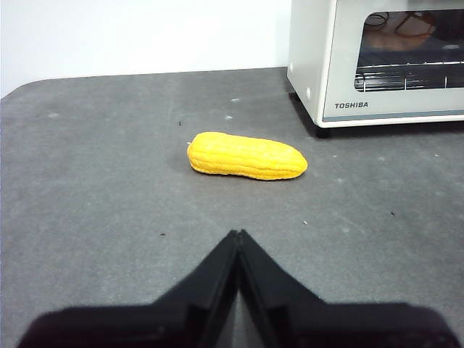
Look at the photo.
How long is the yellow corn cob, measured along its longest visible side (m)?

roughly 0.136 m

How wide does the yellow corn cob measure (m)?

roughly 0.044 m

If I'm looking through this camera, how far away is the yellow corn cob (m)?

roughly 0.353 m

